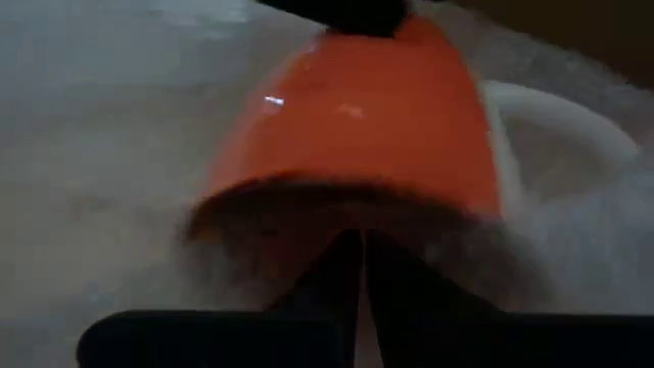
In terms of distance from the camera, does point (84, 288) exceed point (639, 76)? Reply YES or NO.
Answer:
NO.
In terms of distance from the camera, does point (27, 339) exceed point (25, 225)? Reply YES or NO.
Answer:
NO.
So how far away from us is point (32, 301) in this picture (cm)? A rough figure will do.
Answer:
13
